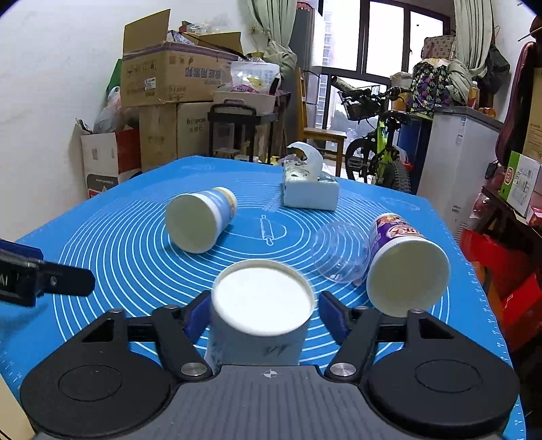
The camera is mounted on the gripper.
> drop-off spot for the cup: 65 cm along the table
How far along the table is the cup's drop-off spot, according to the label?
65 cm
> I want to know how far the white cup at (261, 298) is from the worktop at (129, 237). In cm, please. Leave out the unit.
25.6
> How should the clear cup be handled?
gently, without squeezing it hard
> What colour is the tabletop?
blue with white lines
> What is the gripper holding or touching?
an upside-down paper cup
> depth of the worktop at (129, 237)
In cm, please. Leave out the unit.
29.3
